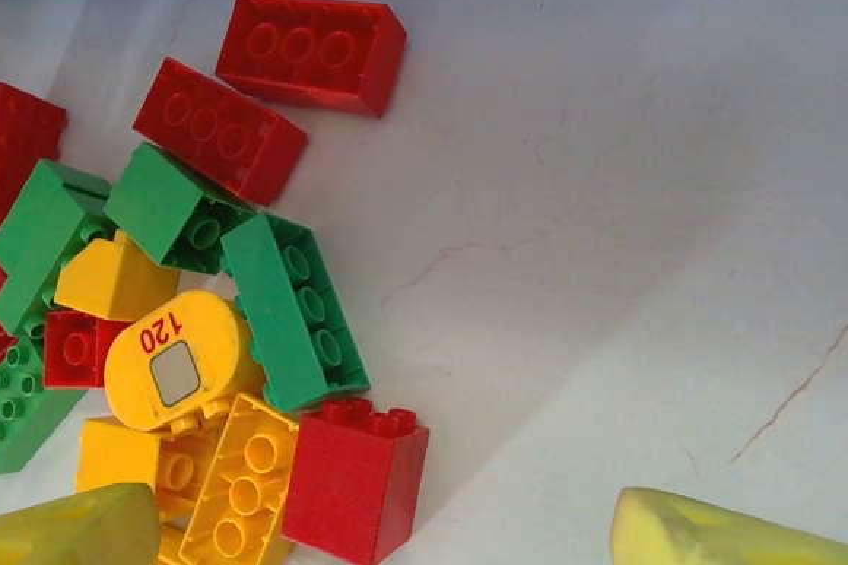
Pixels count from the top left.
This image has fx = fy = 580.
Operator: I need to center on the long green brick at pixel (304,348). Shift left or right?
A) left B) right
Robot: A
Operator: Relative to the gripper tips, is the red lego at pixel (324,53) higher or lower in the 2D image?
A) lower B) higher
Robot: B
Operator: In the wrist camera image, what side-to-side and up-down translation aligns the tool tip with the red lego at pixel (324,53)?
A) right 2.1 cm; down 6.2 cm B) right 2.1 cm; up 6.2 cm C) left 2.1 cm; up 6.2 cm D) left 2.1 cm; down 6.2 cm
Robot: C
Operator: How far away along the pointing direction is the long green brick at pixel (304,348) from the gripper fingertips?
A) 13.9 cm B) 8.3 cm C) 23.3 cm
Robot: B
